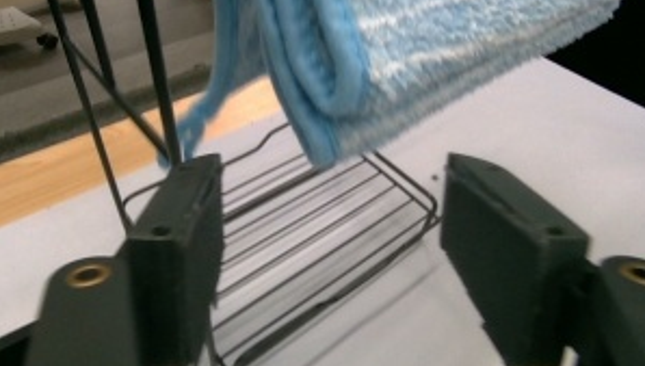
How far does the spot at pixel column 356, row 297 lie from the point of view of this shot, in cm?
34.7
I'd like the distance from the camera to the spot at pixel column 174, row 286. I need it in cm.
7.1
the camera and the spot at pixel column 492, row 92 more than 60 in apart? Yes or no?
No.
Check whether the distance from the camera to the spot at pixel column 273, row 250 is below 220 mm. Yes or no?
No.
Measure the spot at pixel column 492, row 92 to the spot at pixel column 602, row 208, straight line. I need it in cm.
18.6
